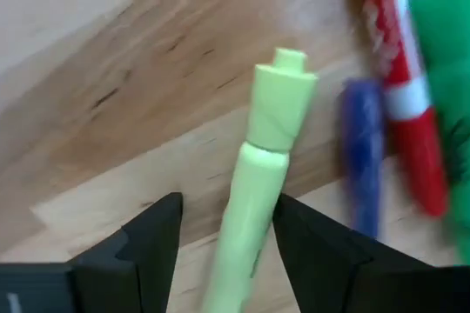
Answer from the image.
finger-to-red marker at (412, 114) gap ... 2.7 in
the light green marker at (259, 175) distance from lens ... 3.6 in
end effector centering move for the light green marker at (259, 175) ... right by 0.3 in, then up by 0.8 in
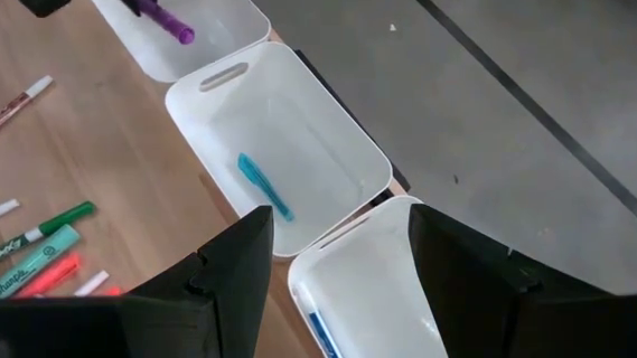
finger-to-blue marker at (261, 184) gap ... 11.0 in
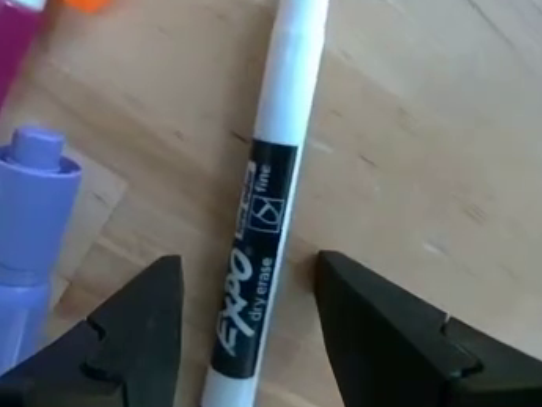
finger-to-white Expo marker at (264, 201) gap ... 0.9 in
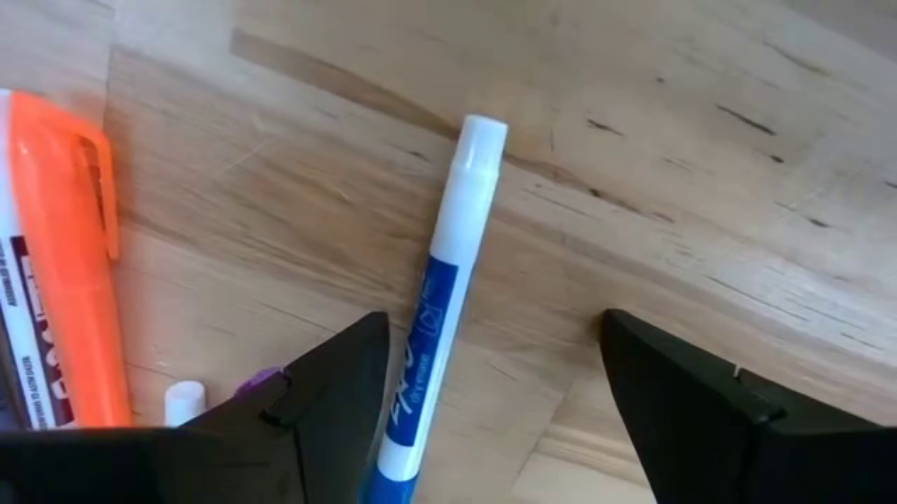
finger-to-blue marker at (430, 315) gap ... 1.0 in
